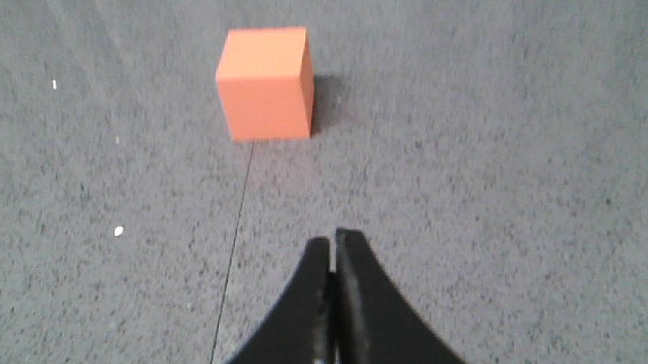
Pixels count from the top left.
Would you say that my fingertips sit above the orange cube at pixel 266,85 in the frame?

No.

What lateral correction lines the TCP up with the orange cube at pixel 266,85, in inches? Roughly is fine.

I'd say 2 inches left.

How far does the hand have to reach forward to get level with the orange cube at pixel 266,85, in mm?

276 millimetres from the fingertips.

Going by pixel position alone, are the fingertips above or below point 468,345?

In the image, the fingertips are above point 468,345.

